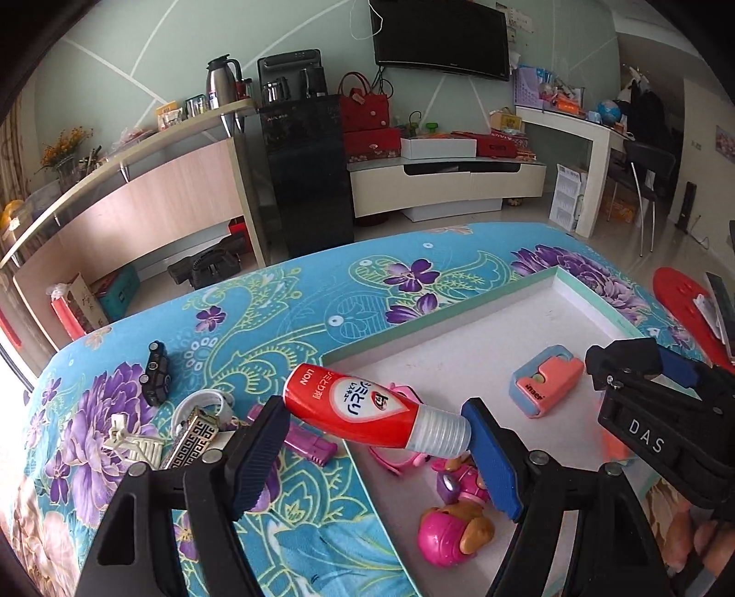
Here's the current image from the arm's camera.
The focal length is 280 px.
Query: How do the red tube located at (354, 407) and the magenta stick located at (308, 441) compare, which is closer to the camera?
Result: red tube
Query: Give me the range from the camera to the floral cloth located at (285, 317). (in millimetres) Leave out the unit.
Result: 295
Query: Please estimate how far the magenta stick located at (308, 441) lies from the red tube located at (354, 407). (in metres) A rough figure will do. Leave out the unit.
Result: 0.11
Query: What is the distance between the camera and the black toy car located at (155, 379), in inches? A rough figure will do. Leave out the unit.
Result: 8
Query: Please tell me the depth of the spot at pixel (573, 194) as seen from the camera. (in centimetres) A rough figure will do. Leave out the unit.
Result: 124
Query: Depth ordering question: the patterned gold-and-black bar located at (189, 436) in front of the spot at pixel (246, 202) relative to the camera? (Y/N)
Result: Y.
